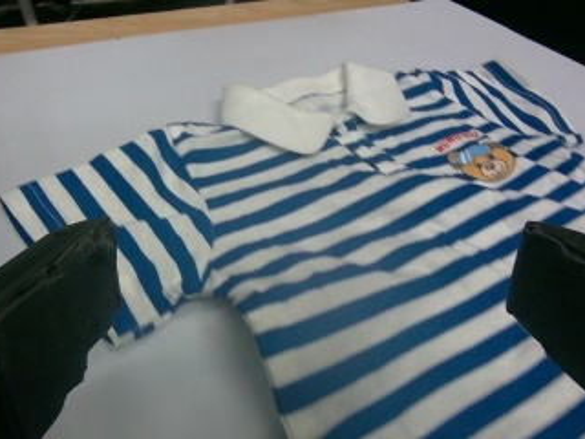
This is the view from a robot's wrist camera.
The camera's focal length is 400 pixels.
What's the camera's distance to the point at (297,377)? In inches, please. Its depth is about 5.3 in.
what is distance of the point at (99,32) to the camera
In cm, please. 37.7 cm.
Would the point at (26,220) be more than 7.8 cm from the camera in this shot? yes
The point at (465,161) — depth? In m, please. That's 0.262 m.
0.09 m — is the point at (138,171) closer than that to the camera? no
